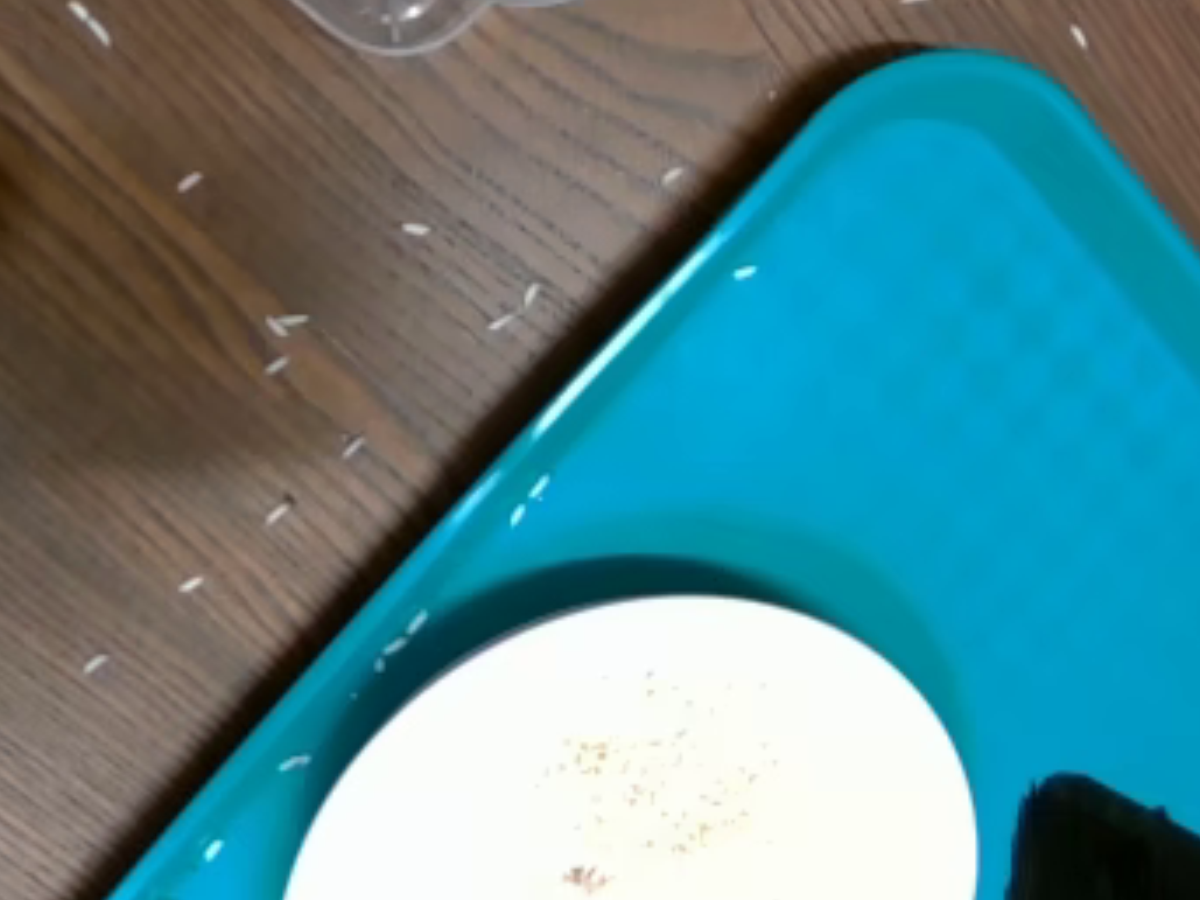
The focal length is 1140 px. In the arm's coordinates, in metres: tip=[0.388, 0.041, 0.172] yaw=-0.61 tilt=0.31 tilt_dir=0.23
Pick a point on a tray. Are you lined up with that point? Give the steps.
Tray: at (942, 425)
Where the gripper would land: (310, 394)
Gap right in the picture ≈ 0.162 m
Gap up in the picture ≈ -0.012 m
Picture right, in the arm's axes = (cos(yaw), sin(yaw)) = (cos(-0.61), sin(-0.61)) = (0.820, -0.573)
Picture up, in the arm's axes = (-sin(yaw), cos(yaw)) = (0.573, 0.820)
Move = gap right * picture right + gap up * picture up = 0.162 * (0.820, -0.573) + (-0.012) * (0.573, 0.820) = (0.126, -0.103) m
New position = tip + move = (0.388, 0.041) + (0.126, -0.103) = (0.514, -0.062) m
Distance to move = sqrt(0.126^2 + (-0.103)^2) = 0.163 m
Lined up (within 0.02 m)? 0.163 >= 0.02, so no
